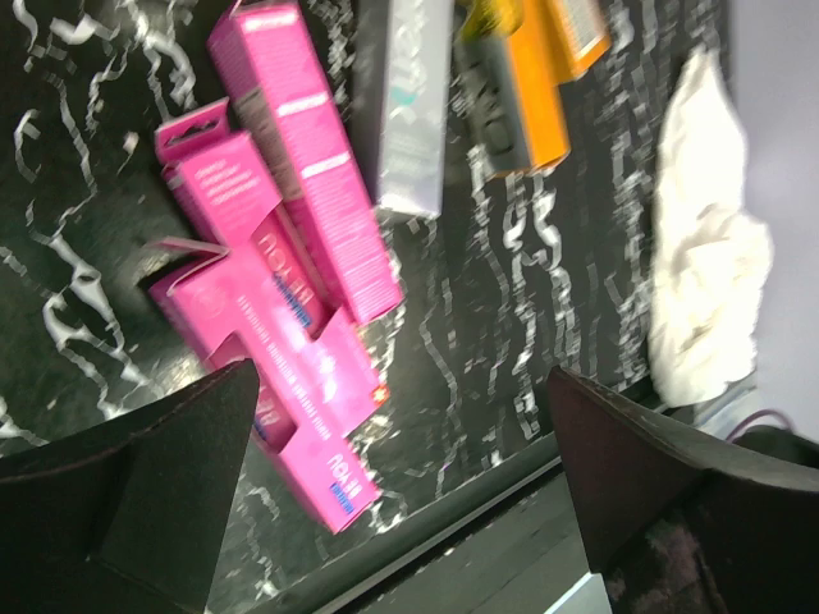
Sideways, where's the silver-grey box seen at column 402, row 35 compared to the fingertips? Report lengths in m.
0.004 metres to the left, roughly.
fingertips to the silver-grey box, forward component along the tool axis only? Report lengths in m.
Around 0.208 metres to go.
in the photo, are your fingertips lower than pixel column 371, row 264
Yes.
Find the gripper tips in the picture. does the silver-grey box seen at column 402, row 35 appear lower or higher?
In the picture, the silver-grey box seen at column 402, row 35 appears higher than the gripper tips.
